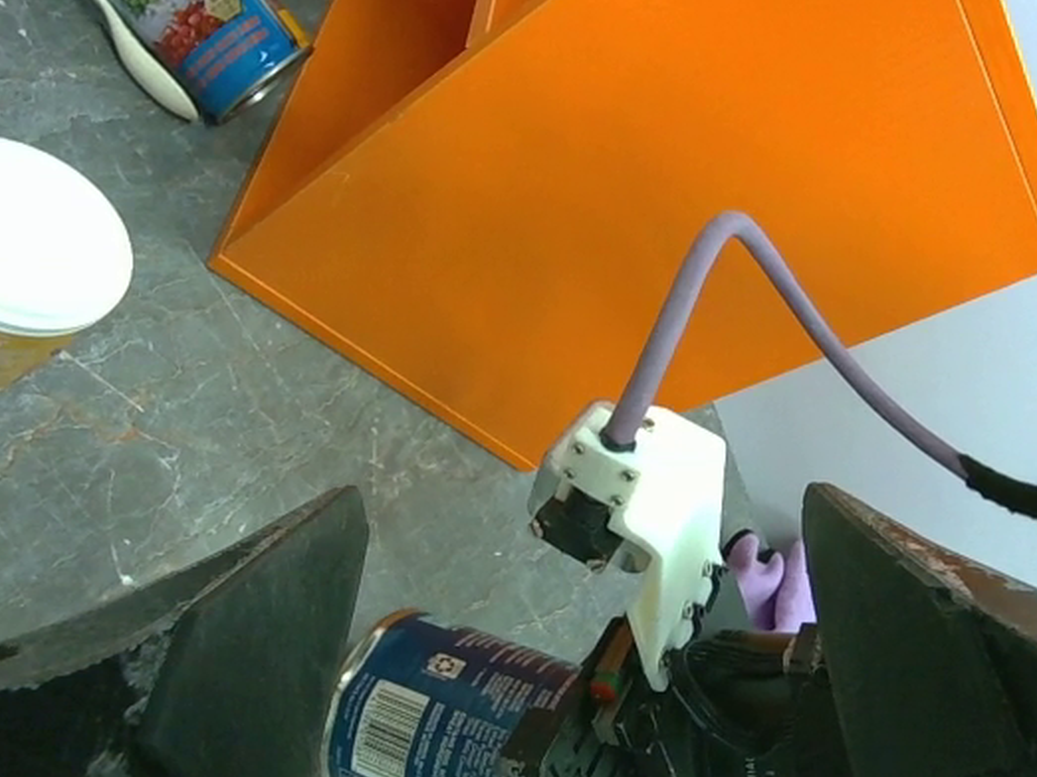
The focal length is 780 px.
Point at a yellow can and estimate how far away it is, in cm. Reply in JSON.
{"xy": [38, 258], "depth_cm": 24.2}
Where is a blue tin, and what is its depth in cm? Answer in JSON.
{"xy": [431, 698], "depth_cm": 30.6}
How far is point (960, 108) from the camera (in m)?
0.298
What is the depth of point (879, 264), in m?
0.366
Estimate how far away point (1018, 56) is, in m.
0.280
